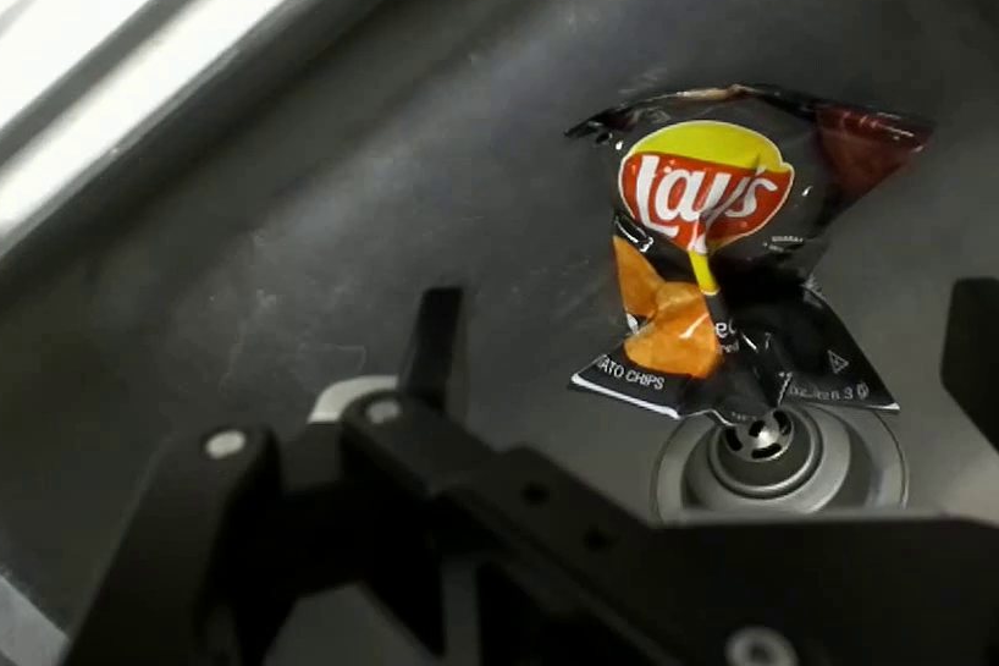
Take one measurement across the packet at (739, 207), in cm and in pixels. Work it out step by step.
True size ≈ 12.4 cm
Edge pixels: (717, 417), (753, 85)
Size in pixels = √((753 - 717)² + (417 - 85)²) = 334 px
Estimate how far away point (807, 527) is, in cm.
9.2
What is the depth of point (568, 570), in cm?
8.0
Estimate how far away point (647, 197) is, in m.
0.301
